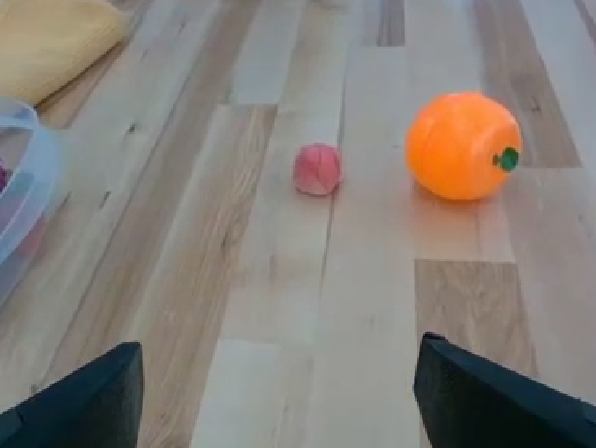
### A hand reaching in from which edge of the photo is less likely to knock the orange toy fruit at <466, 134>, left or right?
left

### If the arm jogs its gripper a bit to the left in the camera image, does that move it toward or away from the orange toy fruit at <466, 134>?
away from

